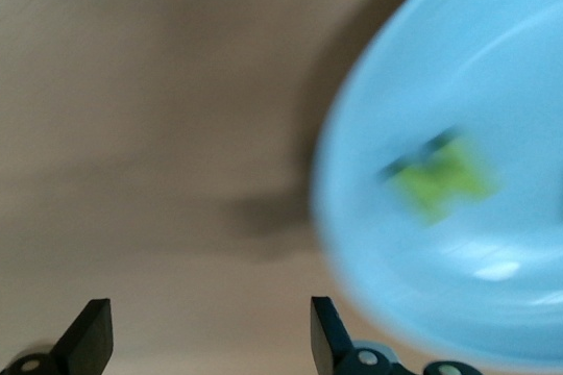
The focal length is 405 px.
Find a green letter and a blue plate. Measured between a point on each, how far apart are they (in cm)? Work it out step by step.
Green letter: pixel (438, 179), depth ~ 15.9 cm
Blue plate: pixel (485, 223), depth ~ 16.8 cm
Gap in the image plane ~ 3.1 cm
Depth gap = 16.8 - 15.9 = 0.9 cm
Total distance = sqrt(gap in the image plane**2 + depth gap**2) = sqrt(3.1**2 + 0.9**2) = 3.2 cm
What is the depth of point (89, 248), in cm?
20.9
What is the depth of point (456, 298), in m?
0.18
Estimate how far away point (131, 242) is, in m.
0.20
